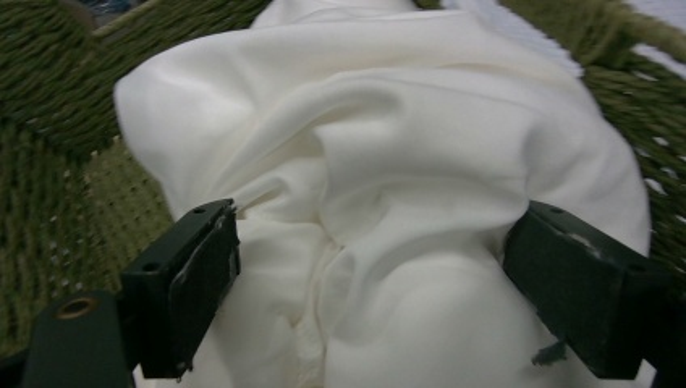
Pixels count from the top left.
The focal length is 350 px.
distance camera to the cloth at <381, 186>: 8.7 cm.
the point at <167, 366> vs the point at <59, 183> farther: The point at <59, 183>.
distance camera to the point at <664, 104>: 10.0 cm.
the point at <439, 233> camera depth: 8.2 cm.
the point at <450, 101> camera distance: 8.2 cm.
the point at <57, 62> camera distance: 22.7 cm.
